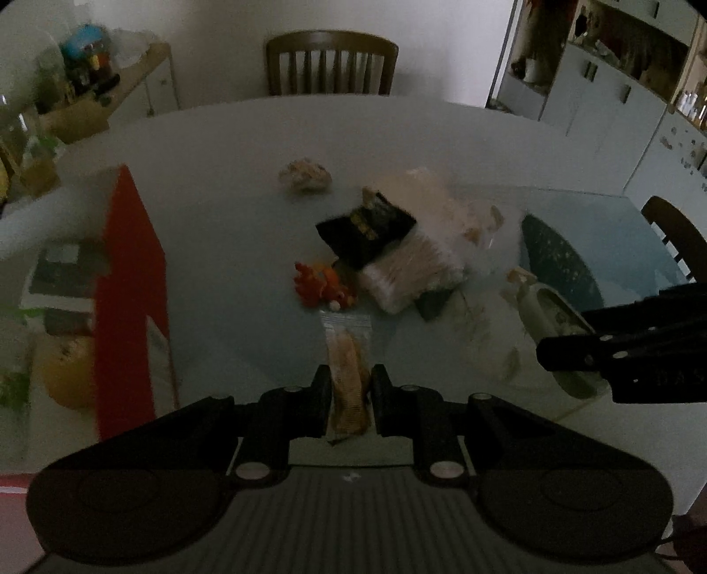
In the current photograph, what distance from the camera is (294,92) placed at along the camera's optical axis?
1025mm

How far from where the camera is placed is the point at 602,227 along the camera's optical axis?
0.383 m

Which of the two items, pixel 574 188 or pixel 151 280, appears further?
pixel 574 188

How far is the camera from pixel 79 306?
18.7 cm

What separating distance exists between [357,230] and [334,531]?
23.8 centimetres

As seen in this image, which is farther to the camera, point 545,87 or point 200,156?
point 545,87

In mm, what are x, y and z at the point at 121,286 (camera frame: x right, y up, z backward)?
(-133, 4, -160)

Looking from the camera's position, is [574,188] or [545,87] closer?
[574,188]

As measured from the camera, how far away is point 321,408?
98mm

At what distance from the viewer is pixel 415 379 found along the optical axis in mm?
233

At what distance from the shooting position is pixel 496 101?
2475mm

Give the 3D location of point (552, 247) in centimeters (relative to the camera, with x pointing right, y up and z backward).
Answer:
(24.0, 5.4, -33.6)

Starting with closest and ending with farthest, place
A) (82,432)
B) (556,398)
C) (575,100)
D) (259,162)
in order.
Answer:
(82,432) → (556,398) → (259,162) → (575,100)

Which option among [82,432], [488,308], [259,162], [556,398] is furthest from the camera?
[259,162]

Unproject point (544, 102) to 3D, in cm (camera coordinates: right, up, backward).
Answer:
(155.0, 152.4, -196.9)

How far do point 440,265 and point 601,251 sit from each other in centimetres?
29.0

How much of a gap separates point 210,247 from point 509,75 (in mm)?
3136

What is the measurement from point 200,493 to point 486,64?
5.046ft

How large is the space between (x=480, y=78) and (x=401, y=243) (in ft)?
4.338

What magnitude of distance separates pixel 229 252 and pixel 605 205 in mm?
577

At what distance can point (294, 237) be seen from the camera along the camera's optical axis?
0.305m

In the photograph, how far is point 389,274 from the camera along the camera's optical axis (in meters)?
0.251

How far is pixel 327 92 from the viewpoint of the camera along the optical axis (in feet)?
3.454
